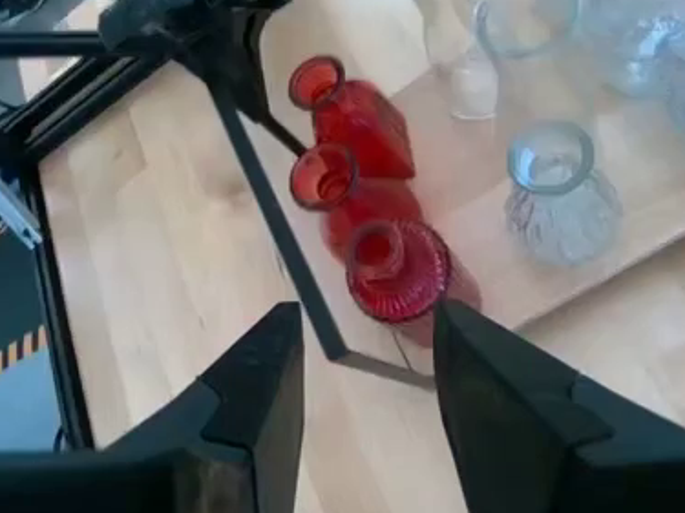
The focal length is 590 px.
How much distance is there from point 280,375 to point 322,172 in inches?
10.77

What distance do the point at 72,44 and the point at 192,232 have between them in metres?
0.232

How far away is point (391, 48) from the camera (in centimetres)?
52.0

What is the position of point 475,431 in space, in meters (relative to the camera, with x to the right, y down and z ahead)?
(0.019, 0.025, 0.086)

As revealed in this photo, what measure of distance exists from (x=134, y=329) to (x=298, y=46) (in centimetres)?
31.1

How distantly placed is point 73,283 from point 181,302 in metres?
0.143

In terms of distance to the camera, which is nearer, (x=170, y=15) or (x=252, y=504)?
(x=252, y=504)

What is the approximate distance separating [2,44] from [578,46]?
51.1 cm

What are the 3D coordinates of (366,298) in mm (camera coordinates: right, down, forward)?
(12, 22, 319)

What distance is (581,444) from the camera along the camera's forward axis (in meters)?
0.062

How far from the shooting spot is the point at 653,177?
0.369 metres

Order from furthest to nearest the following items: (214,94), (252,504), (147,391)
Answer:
(147,391) → (214,94) → (252,504)

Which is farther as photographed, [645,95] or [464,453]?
[645,95]

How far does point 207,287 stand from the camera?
0.523 m

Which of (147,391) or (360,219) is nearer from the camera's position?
(360,219)

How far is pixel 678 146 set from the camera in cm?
36.8

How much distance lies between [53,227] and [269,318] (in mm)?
614

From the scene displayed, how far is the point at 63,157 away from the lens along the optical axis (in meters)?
0.655

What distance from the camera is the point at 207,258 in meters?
0.533

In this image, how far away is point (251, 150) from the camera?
0.331 m

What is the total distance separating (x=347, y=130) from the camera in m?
0.353

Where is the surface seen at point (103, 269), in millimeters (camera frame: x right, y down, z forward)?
(-240, 13, 579)

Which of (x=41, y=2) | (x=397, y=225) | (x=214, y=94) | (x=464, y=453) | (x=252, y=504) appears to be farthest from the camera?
(x=41, y=2)
